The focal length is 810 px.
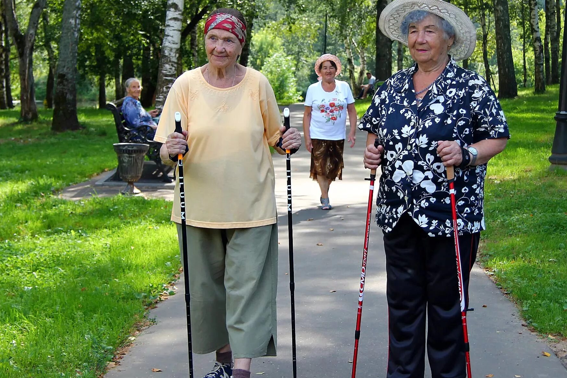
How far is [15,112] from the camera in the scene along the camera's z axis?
34874 mm

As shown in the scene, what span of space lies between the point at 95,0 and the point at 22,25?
2691 centimetres

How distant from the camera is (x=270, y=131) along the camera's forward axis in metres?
4.63

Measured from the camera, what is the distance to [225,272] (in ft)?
14.9

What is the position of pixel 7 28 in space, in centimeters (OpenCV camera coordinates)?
(-1180, -685, 3493)

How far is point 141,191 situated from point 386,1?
19.3 m

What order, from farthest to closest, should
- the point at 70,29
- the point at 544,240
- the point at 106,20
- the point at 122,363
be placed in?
1. the point at 106,20
2. the point at 70,29
3. the point at 544,240
4. the point at 122,363

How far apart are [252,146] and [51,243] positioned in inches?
194

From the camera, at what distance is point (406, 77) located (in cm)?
436

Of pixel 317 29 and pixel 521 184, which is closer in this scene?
pixel 521 184

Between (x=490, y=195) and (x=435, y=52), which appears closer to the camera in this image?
(x=435, y=52)

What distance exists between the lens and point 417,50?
13.9 ft

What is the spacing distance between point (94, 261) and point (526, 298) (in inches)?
158

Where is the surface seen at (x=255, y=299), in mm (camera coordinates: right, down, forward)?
(-154, 617, 4509)

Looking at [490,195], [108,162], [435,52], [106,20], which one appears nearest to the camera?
[435,52]

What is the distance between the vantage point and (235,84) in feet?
14.7

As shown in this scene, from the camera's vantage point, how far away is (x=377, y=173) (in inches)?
565

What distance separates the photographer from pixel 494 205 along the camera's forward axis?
10.1 meters

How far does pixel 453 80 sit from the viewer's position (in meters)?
4.19

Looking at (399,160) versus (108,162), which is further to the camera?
(108,162)

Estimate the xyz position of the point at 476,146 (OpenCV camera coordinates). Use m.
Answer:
(1.00, -0.22, 4.16)

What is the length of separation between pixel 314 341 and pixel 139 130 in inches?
334

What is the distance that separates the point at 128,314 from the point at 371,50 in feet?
245
